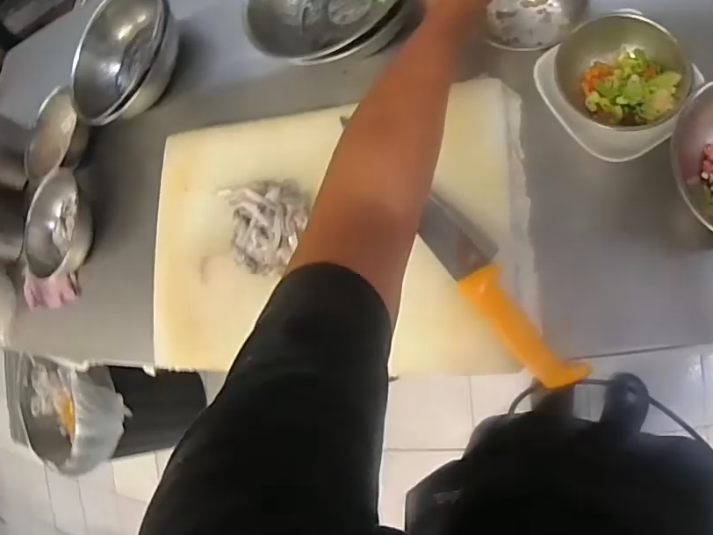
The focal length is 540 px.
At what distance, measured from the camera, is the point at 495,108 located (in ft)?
1.724

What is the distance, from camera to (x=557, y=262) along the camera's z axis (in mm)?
536

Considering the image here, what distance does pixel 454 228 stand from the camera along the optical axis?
48.9 centimetres

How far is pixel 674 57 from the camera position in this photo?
434 millimetres

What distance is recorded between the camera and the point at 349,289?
0.275 metres

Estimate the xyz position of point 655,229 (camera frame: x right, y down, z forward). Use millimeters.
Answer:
(301, -35, 486)

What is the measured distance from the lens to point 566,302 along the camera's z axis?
53.4cm

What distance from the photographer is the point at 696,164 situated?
43.7cm

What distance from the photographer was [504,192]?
519 mm

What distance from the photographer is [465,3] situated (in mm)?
438
